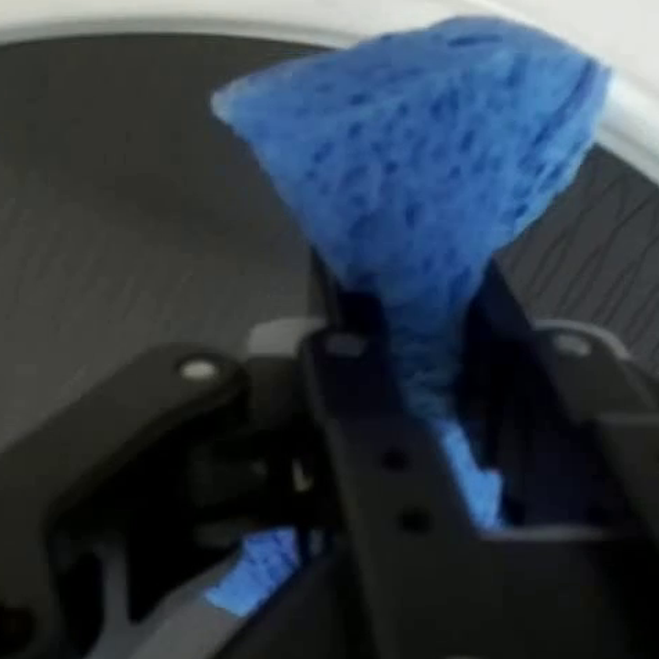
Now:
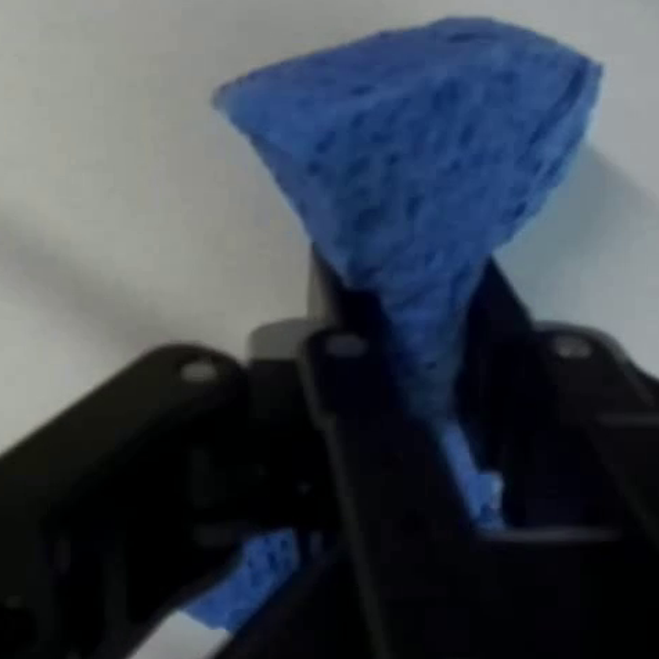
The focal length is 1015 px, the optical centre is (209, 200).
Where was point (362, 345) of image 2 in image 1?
on the gripper
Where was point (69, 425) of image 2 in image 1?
on the gripper
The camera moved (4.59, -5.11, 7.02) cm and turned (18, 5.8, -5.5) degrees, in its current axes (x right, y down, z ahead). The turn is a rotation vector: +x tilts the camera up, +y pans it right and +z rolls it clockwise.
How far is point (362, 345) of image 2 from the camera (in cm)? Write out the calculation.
Same point in image 1: it moves with the camera, so can't triangulate
Depth by eye ≈ 13.0 cm
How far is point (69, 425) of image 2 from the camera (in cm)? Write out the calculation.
Same point in image 1: it moves with the camera, so can't triangulate
Depth by eye ≈ 11.0 cm
